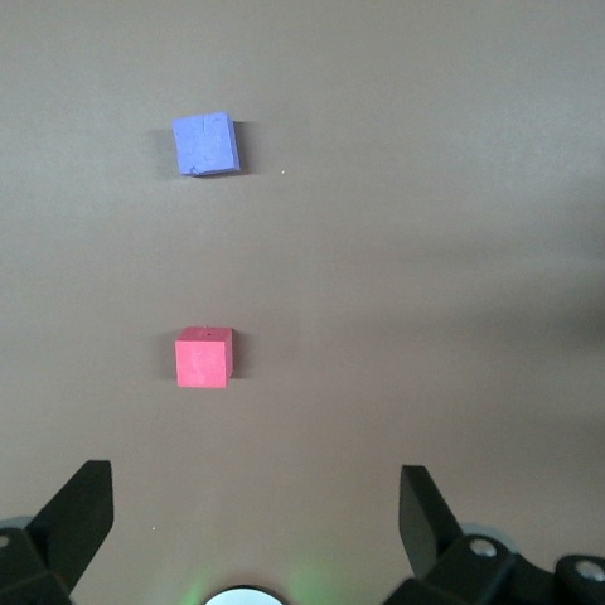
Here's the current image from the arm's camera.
Input: If only the right half of the picture were blacked out, would the pinkish-red cube at 203,349 be mostly blacked out too?
[A] yes
[B] no
Output: [B] no
Input: Pushing a blind up over this picture from the bottom, which disappears first: the pinkish-red cube at 203,349 or the purple-blue cube at 206,138?
[A] the pinkish-red cube
[B] the purple-blue cube
Output: [A] the pinkish-red cube
